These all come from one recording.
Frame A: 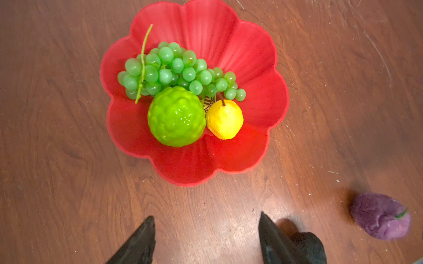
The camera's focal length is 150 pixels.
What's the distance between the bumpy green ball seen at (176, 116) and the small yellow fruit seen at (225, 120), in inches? The 3D distance between the bumpy green ball seen at (176, 116) and the small yellow fruit seen at (225, 120) comes to 2.6 inches.
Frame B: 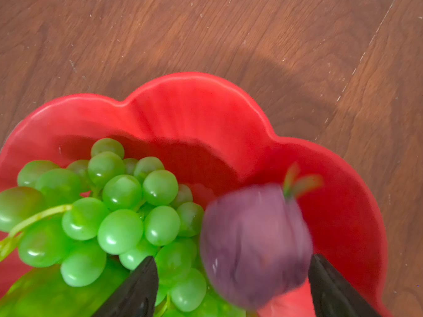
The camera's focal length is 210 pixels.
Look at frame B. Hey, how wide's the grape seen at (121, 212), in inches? The grape seen at (121, 212) is approximately 0.7 inches in width.
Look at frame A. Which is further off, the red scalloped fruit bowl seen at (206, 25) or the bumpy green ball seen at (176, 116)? Seen from the camera, of the red scalloped fruit bowl seen at (206, 25) and the bumpy green ball seen at (176, 116) the further one is the red scalloped fruit bowl.
